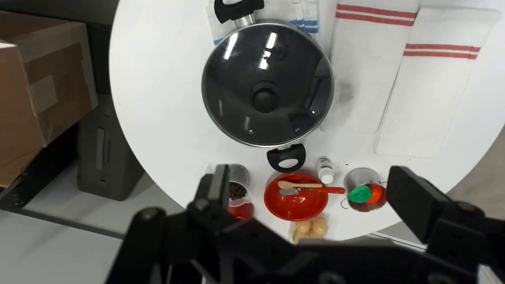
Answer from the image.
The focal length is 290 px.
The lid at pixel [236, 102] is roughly 24 cm across.
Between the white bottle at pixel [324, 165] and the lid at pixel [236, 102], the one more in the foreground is the lid.
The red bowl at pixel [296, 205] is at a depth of 80 cm.
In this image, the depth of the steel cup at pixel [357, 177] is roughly 74 cm.
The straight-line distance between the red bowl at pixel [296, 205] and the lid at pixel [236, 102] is 38 cm.
